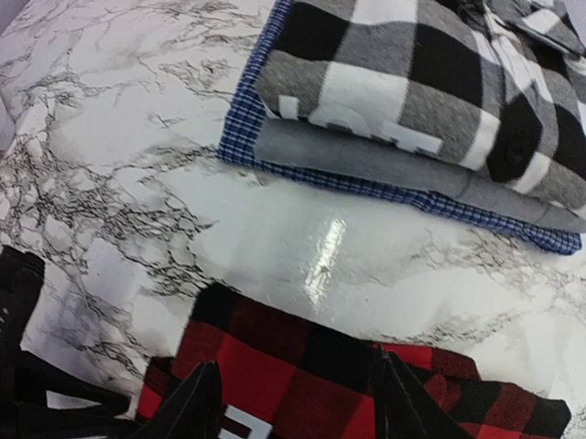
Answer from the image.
The grey shirt at (366, 165) sits 170 mm from the camera.
The camera's distance to the blue checked shirt at (240, 137) is greater than its distance to the black-and-white plaid shirt at (412, 82) by 76 mm.
The estimated distance from the grey shirt at (366, 165) to the surface at (504, 164) is 76 mm.
The surface at (210, 374) and the surface at (193, 316) differ in depth, and the closer of them is the surface at (210, 374).
The depth of the surface at (504, 164) is 127 mm.
Relative to the camera, the surface at (517, 357) sits at a depth of 172 mm.
Relative to the camera, the surface at (295, 17) sits at a depth of 147 mm.
